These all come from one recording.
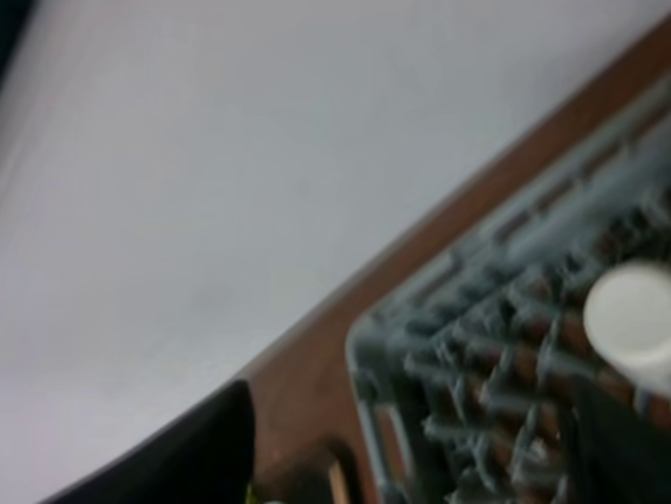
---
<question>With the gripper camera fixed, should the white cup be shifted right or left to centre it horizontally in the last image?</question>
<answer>Left</answer>
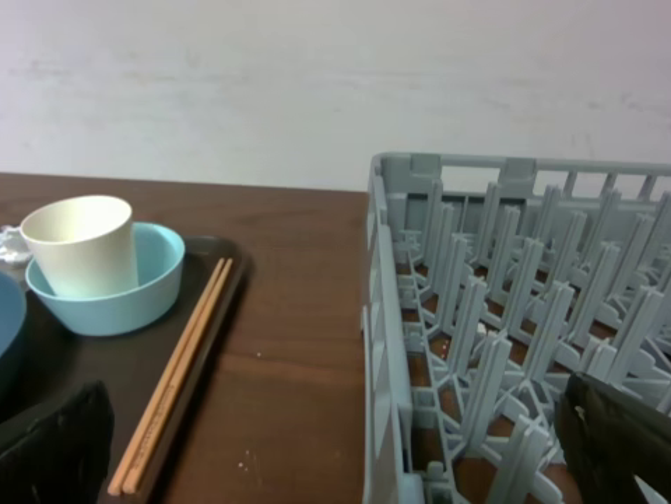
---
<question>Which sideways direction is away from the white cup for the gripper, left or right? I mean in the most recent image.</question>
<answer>Right</answer>
